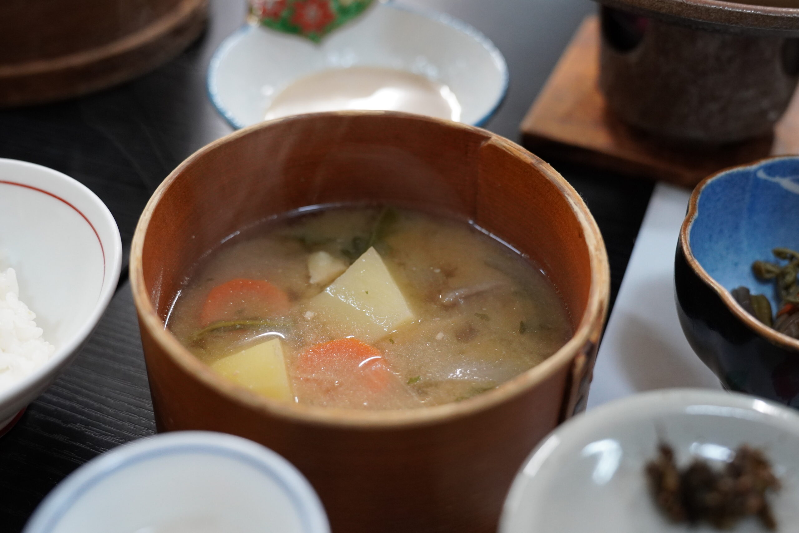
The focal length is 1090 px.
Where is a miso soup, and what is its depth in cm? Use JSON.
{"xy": [369, 308], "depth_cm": 28.3}
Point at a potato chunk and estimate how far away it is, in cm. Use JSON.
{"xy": [363, 301], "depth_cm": 28.5}
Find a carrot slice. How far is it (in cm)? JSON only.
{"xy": [346, 363], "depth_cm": 26.7}
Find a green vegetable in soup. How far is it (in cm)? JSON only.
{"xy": [238, 326], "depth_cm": 28.0}
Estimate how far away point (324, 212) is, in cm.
31.9
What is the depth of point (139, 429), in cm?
28.7
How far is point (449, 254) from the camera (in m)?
0.307
